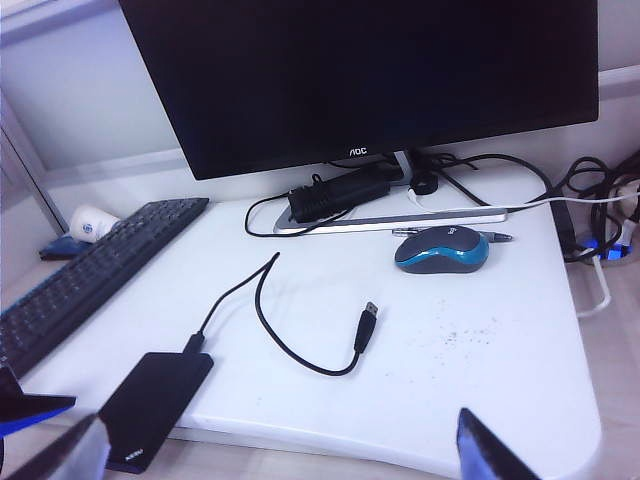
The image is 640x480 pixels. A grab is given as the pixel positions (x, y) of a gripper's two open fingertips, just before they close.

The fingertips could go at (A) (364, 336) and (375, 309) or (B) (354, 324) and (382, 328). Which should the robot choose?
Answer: B

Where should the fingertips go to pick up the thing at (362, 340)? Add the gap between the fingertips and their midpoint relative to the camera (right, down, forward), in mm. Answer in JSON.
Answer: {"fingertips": [[350, 327], [384, 330]], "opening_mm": 34, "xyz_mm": [38, 85, 425]}

